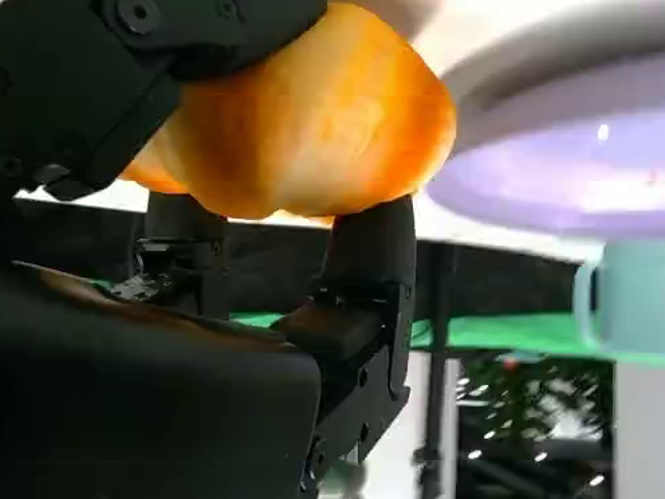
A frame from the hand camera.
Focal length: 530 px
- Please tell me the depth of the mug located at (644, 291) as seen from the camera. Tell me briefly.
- The camera is 0.403 metres from the mug located at (644, 291).
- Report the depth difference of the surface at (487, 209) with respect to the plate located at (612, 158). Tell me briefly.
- The gap is 0.038 metres.
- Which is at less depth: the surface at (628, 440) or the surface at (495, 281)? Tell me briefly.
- The nearer one is the surface at (495, 281).
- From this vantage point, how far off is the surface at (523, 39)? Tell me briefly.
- Somewhere near 0.159 metres.
